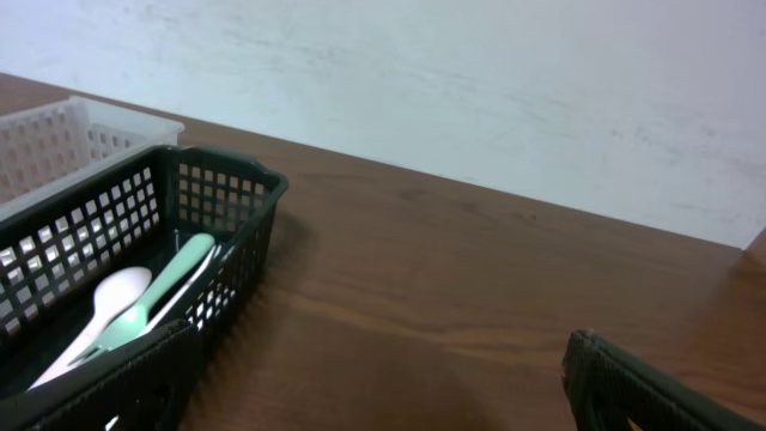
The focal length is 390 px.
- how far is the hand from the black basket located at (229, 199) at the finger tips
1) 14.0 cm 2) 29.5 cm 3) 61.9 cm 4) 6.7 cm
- 2
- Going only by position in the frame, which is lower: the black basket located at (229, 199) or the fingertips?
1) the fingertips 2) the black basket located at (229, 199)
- 1
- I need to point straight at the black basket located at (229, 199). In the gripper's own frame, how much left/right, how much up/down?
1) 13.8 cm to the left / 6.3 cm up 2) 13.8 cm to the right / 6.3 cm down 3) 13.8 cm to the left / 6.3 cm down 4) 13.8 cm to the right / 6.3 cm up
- 3
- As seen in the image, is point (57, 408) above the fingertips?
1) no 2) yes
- 1
